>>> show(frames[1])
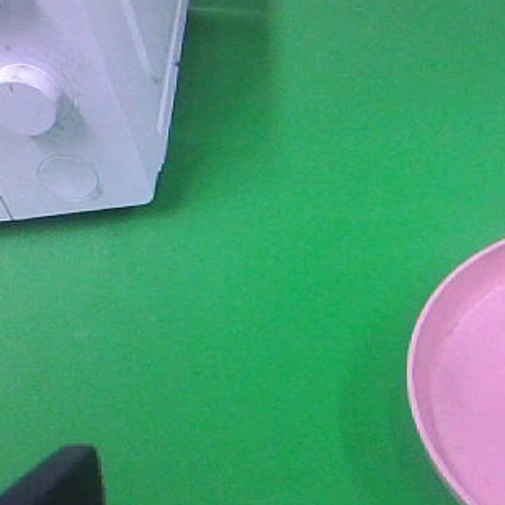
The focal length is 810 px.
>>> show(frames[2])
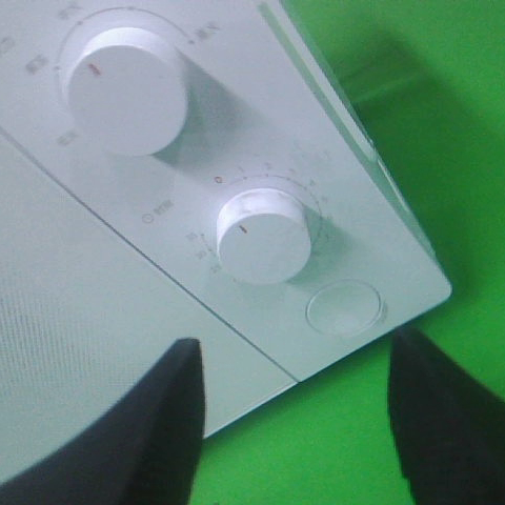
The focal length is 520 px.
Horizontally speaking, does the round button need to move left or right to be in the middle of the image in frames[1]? right
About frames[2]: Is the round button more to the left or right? right
